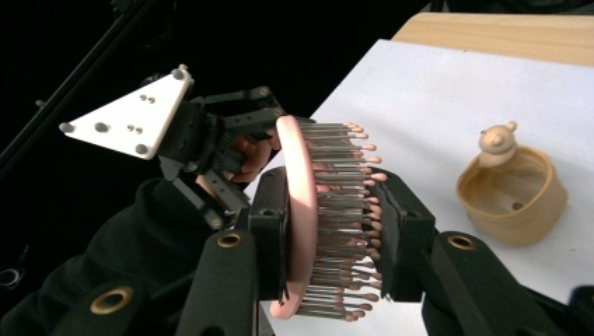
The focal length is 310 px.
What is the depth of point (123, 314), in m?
0.051
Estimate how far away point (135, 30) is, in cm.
90.3
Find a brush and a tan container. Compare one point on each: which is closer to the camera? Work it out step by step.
Brush: pixel (335, 242), depth ≈ 9.1 cm
Tan container: pixel (512, 193), depth ≈ 31.1 cm
Comparison: 9.1 < 31.1
Closer to the camera: brush
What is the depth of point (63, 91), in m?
0.889
